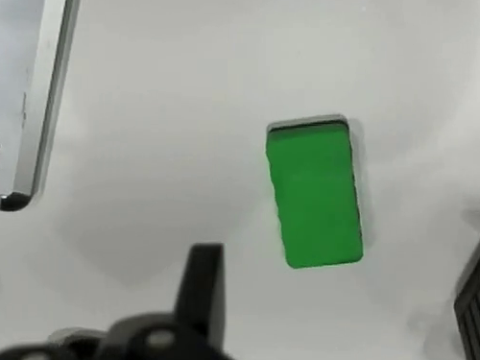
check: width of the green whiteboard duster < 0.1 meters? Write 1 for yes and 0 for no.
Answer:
1
